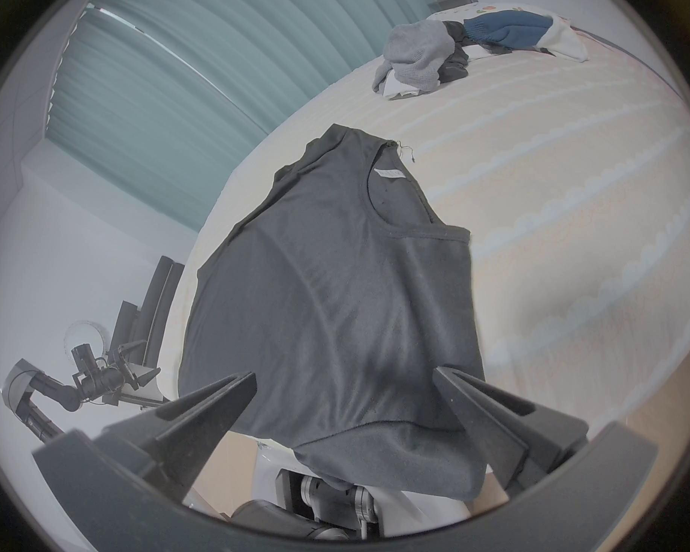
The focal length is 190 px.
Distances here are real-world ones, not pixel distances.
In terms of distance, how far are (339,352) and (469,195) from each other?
18.8cm

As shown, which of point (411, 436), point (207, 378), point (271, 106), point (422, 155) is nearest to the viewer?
point (411, 436)

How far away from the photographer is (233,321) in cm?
28.7

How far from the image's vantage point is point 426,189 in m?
0.190

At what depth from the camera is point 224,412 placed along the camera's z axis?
60 mm

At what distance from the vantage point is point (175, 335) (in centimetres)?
51.1

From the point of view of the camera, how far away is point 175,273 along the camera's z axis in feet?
5.884

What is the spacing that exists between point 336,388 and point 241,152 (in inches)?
74.62

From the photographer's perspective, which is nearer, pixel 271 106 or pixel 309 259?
pixel 309 259

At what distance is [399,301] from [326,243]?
0.122 m

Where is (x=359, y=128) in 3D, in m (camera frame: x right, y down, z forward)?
(0.032, -0.304, 0.342)

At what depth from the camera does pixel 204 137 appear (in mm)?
1187

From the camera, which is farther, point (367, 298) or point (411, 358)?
point (367, 298)

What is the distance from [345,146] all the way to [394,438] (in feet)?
1.344

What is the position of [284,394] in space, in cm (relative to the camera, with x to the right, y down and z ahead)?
(-6.0, 11.9, 17.3)

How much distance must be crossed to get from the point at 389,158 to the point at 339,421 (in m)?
0.297

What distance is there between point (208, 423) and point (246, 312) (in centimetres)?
24.7

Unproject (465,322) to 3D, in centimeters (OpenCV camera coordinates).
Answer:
(8.0, 3.1, 11.5)

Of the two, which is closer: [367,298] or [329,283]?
[367,298]

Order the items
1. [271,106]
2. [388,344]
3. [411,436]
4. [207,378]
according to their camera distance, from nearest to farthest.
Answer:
[411,436] → [388,344] → [207,378] → [271,106]

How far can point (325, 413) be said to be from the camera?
0.141 meters

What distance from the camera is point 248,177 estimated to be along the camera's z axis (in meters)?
0.753

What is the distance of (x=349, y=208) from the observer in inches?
9.29
